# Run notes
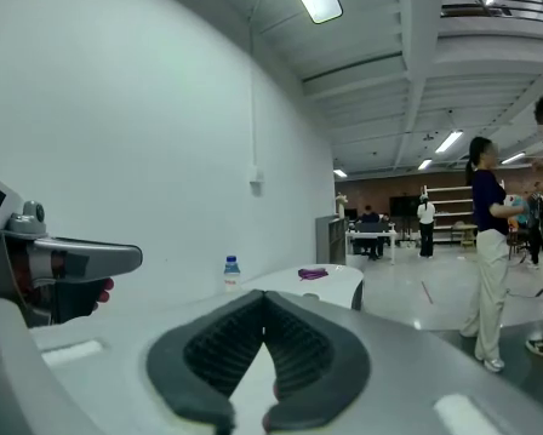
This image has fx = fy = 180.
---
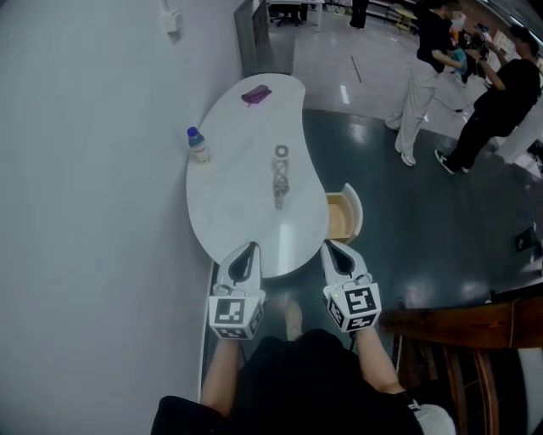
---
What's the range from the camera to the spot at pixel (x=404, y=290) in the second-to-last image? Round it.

About 2.5 m.

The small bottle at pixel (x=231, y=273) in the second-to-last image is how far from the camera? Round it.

About 0.7 m.

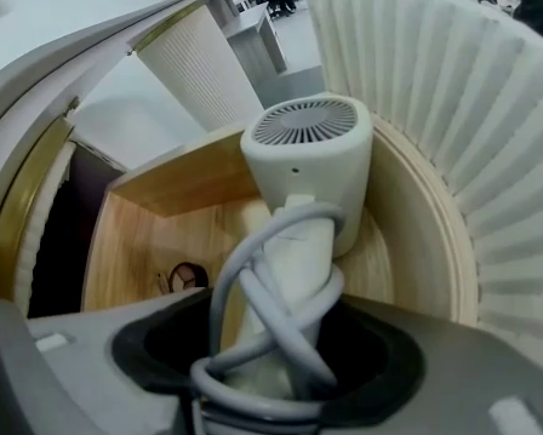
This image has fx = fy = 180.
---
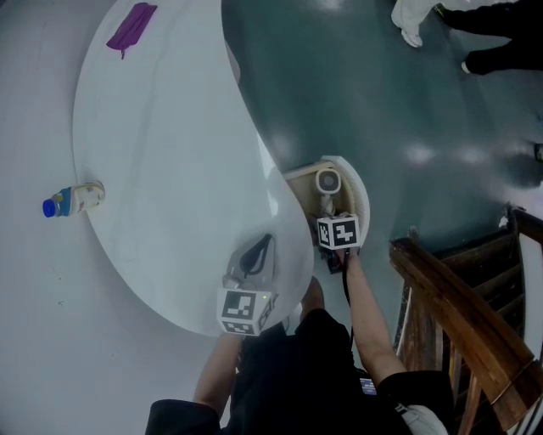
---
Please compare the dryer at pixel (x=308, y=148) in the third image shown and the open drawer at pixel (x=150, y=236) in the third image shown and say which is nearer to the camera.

The dryer.

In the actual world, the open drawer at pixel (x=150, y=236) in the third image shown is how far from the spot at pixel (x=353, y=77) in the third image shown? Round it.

About 0.3 m.

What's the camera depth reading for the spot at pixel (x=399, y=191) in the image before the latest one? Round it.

About 0.1 m.

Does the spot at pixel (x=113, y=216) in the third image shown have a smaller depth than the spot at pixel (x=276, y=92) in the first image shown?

Yes.

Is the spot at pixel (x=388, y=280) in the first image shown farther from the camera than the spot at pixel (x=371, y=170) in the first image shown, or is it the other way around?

The spot at pixel (x=371, y=170) in the first image shown.

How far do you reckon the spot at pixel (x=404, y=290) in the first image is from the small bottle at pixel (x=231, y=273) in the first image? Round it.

About 3.1 m.

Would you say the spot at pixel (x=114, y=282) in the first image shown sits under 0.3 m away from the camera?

No.

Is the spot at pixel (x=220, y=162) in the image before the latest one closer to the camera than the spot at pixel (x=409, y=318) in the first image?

Yes.

